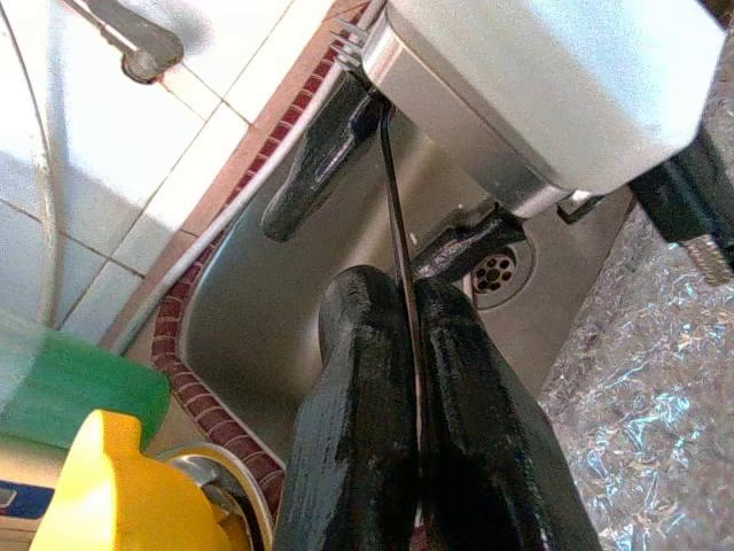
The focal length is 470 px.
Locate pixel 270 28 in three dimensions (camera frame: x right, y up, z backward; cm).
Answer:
(-10.8, 26.0, -48.6)

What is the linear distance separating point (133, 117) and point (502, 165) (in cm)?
42.5

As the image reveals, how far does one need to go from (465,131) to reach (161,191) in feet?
1.381

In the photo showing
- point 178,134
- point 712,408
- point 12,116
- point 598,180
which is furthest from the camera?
point 178,134

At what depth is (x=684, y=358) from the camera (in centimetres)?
11.8

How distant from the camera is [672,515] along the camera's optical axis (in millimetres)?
106

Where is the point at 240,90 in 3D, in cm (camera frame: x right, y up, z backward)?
(-13.6, 19.1, -47.7)

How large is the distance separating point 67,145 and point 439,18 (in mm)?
422

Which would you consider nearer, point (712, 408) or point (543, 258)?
point (712, 408)

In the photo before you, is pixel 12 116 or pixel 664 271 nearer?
pixel 664 271

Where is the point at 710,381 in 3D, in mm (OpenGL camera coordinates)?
(82, -26, -113)

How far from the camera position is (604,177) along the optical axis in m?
0.083

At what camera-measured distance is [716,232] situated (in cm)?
11.7

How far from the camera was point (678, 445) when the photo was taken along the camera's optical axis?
4.36 inches

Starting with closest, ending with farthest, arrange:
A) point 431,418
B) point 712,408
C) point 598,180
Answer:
point 431,418, point 598,180, point 712,408

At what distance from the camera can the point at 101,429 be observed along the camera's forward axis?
193 millimetres

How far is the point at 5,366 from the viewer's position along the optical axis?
0.242 meters

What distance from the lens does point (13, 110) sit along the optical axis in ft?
1.198

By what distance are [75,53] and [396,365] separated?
0.448m

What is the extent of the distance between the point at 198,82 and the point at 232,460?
383 mm

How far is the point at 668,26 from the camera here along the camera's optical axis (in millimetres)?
72

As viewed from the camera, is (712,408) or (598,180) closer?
(598,180)

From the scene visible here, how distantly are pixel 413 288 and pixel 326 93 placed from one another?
0.379m
